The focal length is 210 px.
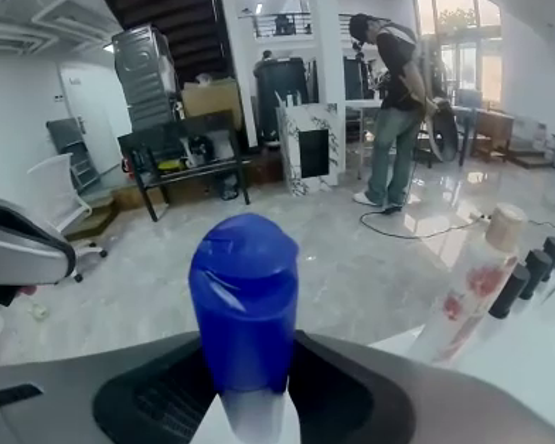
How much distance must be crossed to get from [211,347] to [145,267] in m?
1.596

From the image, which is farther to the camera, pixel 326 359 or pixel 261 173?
pixel 261 173

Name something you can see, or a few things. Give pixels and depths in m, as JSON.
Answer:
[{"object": "person", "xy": [390, 111], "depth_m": 1.332}, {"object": "blue cap", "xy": [244, 310], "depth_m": 0.063}]

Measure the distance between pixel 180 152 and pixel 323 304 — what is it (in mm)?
2260

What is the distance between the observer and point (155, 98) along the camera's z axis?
1982 millimetres

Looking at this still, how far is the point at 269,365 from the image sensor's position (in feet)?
0.220

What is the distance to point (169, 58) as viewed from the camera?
202.6 cm

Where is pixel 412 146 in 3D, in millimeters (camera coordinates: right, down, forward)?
(1037, -580, 1470)

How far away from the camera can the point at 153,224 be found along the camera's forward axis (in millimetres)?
1909

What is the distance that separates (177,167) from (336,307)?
199.1 cm

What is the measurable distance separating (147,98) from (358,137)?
8.349 feet

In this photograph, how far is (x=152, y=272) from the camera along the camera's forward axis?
1293mm

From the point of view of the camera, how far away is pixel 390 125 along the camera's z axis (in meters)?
1.378

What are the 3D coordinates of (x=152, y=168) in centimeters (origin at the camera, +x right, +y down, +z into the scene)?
(-135.7, -59.2, 208.4)

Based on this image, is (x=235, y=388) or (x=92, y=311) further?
(x=92, y=311)

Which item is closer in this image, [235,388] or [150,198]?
[235,388]

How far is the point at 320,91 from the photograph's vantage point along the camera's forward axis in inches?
83.40

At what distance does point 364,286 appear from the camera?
3.414 ft
